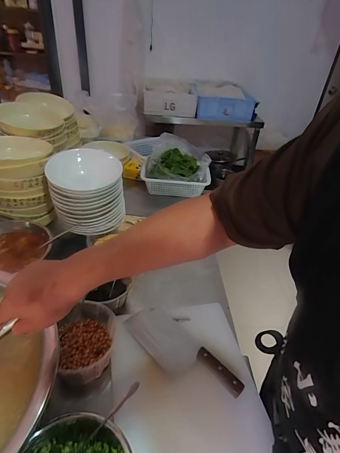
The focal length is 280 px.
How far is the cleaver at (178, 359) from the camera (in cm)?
64.6
